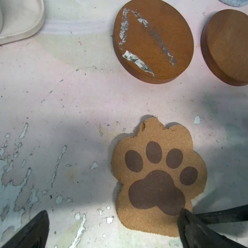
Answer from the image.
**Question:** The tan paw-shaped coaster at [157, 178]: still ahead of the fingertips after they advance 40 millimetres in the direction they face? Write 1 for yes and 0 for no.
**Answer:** 1

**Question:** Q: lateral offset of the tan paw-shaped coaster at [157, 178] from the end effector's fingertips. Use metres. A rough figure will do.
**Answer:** right by 0.05

